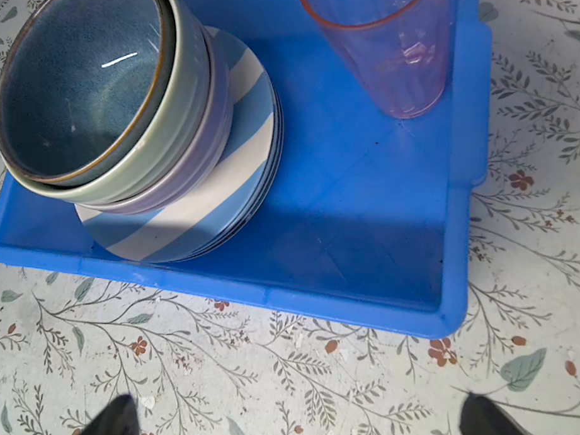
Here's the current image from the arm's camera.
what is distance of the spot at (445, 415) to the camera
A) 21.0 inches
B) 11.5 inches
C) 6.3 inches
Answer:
B
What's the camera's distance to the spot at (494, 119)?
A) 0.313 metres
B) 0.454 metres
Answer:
A
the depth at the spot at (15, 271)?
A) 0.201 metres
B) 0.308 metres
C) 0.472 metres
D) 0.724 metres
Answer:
C
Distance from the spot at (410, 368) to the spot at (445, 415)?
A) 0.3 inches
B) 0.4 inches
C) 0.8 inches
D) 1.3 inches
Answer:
D
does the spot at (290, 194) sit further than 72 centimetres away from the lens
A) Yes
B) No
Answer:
B
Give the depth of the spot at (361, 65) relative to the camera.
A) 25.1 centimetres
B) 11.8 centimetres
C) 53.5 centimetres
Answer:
A
